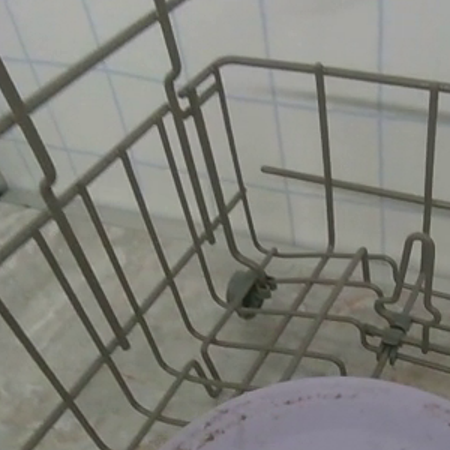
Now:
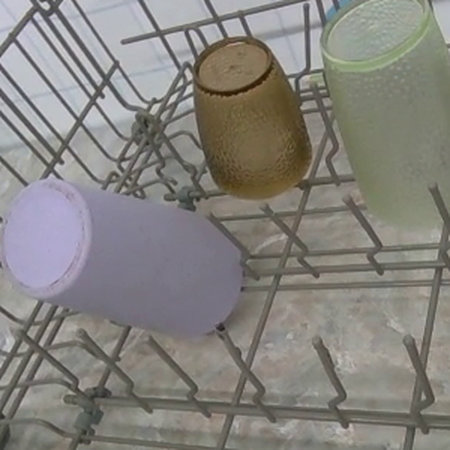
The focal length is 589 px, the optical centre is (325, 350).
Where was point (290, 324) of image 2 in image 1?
out of view
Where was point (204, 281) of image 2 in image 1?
out of view
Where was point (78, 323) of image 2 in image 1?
out of view
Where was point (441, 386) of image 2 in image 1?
out of view
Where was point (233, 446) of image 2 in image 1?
out of view
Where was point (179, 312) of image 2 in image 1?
out of view
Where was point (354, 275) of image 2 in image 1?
out of view
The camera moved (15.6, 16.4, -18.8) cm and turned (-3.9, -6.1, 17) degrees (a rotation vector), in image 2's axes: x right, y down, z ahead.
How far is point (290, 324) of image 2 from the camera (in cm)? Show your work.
In image 1: out of view, so can't triangulate
Depth by eye ≈ 41.2 cm
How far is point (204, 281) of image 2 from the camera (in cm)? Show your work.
In image 1: out of view, so can't triangulate
Depth by eye ≈ 35.8 cm
